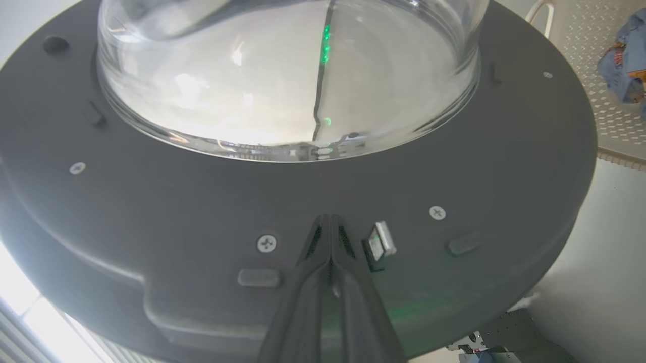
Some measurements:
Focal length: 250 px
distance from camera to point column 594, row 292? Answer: Roughly 39.7 cm from the viewpoint.
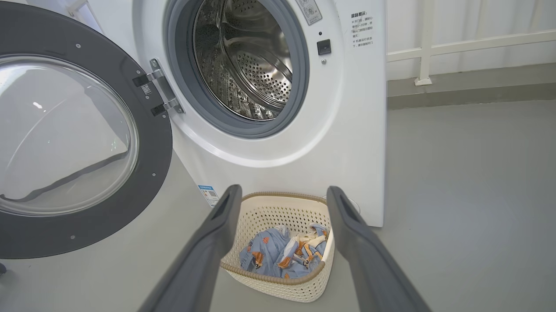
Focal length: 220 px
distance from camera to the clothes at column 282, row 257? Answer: Roughly 49.3 cm from the viewpoint.
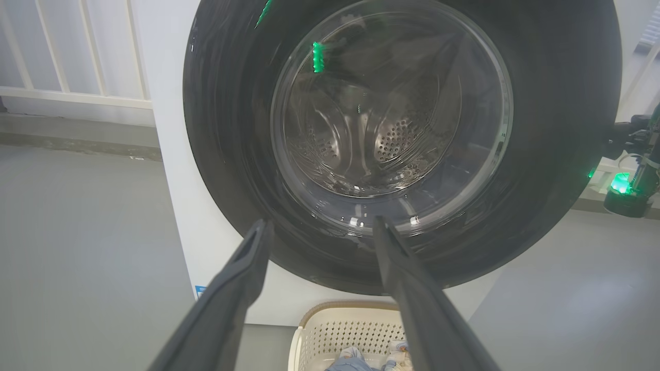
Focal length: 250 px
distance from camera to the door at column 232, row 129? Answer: Roughly 30.8 cm from the viewpoint.
